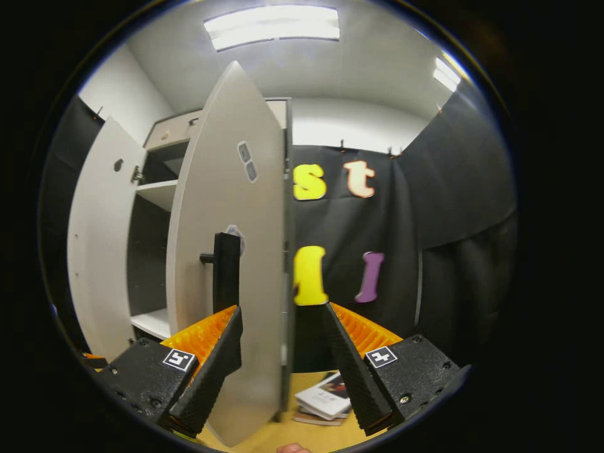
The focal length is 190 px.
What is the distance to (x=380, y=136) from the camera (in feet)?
3.191

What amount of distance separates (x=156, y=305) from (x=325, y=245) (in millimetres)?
727

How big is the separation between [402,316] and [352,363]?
3.095ft

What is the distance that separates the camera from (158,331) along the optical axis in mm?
314

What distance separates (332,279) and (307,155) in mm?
655

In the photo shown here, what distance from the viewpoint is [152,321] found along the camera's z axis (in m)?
0.361

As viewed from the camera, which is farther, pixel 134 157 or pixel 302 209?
pixel 302 209

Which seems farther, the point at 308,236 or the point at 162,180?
the point at 308,236

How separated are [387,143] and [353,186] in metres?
0.500

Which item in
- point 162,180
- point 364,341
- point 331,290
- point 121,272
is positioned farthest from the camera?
point 331,290

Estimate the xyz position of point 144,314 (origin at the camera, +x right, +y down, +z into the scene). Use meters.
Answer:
(-0.516, 0.327, 0.388)

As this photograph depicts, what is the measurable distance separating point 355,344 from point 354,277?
726 millimetres

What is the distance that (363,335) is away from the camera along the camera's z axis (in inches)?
3.66

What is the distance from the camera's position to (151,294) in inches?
18.00

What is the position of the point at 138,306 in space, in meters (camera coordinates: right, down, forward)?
(-0.512, 0.282, 0.370)

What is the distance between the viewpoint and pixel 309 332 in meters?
0.701

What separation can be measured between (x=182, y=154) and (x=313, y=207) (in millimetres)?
574

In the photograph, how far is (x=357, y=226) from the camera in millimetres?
801

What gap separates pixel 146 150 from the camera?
1.262 feet

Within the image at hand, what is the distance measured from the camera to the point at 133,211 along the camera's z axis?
389 mm

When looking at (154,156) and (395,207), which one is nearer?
(154,156)

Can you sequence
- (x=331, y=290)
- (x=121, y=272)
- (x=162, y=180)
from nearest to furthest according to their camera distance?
(x=121, y=272), (x=162, y=180), (x=331, y=290)

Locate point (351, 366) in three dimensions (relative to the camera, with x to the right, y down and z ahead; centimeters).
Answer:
(3.0, 8.2, 7.0)
